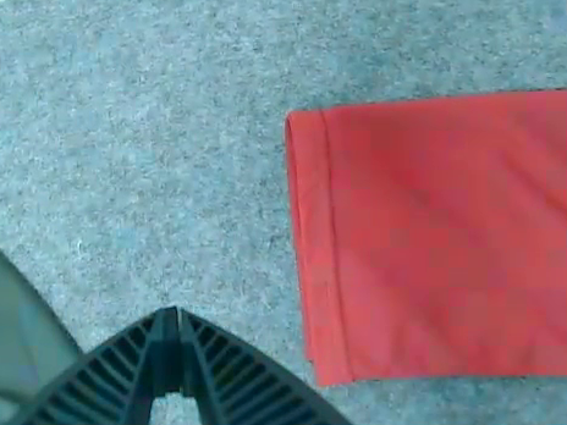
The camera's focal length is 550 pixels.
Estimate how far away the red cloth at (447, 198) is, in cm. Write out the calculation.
Physical size ≈ 14.9 cm
Edge pixels: (444, 99), (453, 375)
Size in pixels = √((453 - 444)² + (375 - 99)²) = 276 px
Depth = focal length × physical size / size in pixels = 550 × 14.9 / 276 = 29.7 cm
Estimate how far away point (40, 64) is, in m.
0.37
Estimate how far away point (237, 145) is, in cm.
33.0
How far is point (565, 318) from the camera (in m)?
0.27
